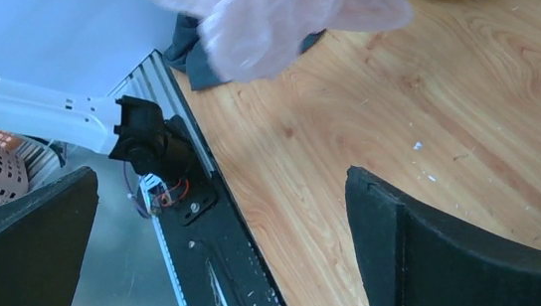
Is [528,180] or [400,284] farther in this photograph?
[528,180]

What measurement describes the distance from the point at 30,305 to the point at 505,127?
46.0cm

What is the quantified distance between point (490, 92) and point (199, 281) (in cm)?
41.5

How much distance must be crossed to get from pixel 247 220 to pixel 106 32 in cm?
47.1

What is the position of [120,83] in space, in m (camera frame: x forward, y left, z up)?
(0.872, 0.316, 0.146)

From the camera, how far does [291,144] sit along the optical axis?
0.580 meters

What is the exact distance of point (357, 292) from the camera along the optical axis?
0.462 metres

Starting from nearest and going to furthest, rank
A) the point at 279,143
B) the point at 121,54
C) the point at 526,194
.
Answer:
the point at 526,194
the point at 279,143
the point at 121,54

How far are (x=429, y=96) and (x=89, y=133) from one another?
410 millimetres

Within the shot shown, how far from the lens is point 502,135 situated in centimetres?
44.7

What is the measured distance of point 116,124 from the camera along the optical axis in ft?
1.735

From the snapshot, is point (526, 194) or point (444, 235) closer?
point (444, 235)

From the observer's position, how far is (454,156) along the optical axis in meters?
0.464

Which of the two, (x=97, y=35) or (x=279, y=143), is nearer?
(x=279, y=143)

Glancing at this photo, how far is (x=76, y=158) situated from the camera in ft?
2.794

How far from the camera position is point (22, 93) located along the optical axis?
0.476 meters

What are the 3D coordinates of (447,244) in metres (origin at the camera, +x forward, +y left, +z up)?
(0.084, -0.033, -0.017)

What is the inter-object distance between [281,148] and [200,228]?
0.160 meters

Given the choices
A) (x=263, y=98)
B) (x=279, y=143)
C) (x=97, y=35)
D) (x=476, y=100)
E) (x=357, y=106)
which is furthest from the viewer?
(x=97, y=35)

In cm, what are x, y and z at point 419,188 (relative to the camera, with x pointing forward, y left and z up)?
(47.1, -15.7, -3.6)

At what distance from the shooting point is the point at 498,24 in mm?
493

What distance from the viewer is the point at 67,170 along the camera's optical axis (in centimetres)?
84.8

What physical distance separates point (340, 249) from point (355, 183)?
363mm
